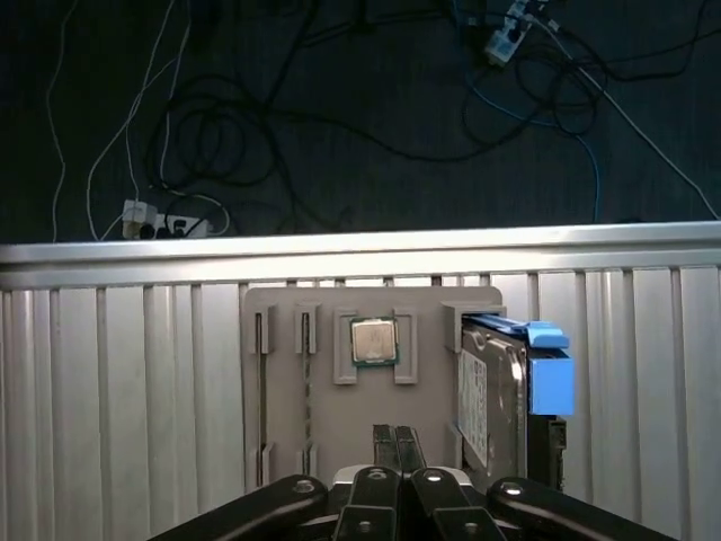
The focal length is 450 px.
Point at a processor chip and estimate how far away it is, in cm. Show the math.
Position in the image: (374, 335)
Endpoints: (374, 318), (374, 365)
Size in the image = 365 - 318 = 47 px
Real size ~ 3.7 cm
Depth = focal length * real size / size in the image = 450 * 3.7 / 47 = 35.4 cm
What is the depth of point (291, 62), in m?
1.21
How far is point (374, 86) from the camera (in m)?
1.21
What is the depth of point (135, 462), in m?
0.36
